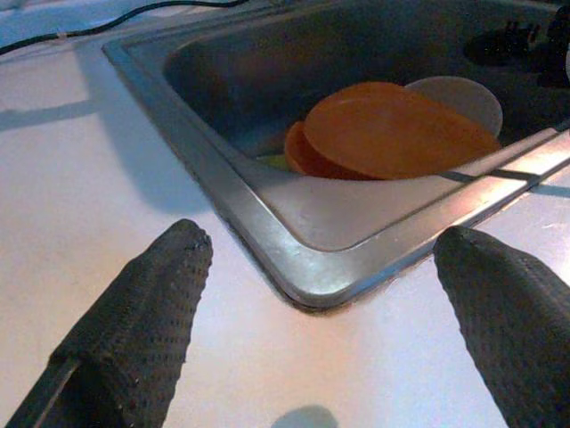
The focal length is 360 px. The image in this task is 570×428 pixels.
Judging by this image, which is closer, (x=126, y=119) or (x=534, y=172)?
(x=534, y=172)

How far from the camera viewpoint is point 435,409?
120mm

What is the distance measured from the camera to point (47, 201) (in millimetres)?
209

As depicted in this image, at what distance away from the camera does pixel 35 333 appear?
0.148 metres

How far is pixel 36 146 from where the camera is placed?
0.252m

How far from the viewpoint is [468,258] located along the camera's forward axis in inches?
3.41

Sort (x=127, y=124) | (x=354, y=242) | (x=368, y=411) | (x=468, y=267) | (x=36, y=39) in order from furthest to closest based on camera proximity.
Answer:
(x=36, y=39) → (x=127, y=124) → (x=354, y=242) → (x=368, y=411) → (x=468, y=267)

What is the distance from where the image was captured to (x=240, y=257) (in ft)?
0.544

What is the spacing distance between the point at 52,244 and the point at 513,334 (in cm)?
19.9

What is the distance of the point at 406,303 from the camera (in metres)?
0.146

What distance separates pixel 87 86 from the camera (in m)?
0.321

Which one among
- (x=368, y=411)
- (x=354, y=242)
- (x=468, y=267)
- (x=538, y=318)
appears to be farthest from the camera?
(x=354, y=242)

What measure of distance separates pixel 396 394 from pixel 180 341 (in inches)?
3.24

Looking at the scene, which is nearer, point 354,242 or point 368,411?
point 368,411

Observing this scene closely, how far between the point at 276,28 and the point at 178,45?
0.406 ft

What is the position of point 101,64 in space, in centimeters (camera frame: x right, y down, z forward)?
(-18.4, -15.5, 35.5)

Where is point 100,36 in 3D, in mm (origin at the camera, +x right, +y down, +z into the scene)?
(-214, -211, 408)

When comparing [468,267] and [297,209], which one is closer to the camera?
[468,267]

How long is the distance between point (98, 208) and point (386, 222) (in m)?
0.155

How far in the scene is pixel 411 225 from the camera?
16.2 cm

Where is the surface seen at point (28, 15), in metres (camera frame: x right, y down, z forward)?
(-0.292, -0.232, 0.406)

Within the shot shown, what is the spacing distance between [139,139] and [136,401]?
0.223 metres

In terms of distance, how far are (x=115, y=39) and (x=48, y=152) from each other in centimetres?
21.5
